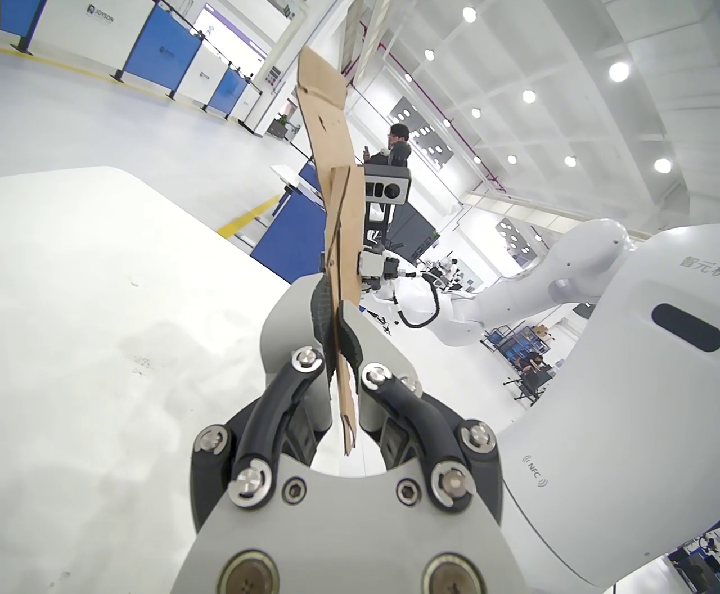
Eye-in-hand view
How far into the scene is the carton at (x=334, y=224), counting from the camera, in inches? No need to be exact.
Approximately 5 in
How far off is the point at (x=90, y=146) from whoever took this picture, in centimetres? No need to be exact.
Approximately 173 cm
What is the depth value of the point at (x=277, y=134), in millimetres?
Approximately 6219 mm
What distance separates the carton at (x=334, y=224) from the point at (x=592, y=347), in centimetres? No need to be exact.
Approximately 37 cm
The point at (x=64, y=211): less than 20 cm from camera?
No
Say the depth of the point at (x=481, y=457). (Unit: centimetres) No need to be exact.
Approximately 7 cm
